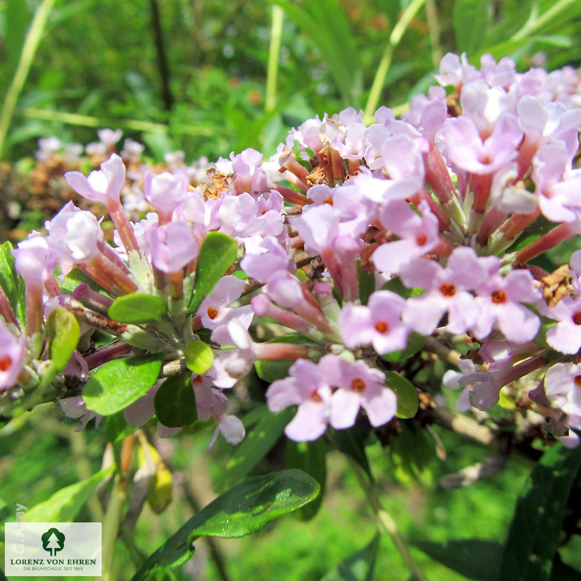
Q1. Which of the green leaf at column 67, row 500 and the pink flower at column 444, row 292 is the camera farther from?
A1. green leaf

Q2. Tell me the distance between the green leaf at column 67, row 500 and the pink flower at column 444, row 292. Use centimeters.
A2. 6.6

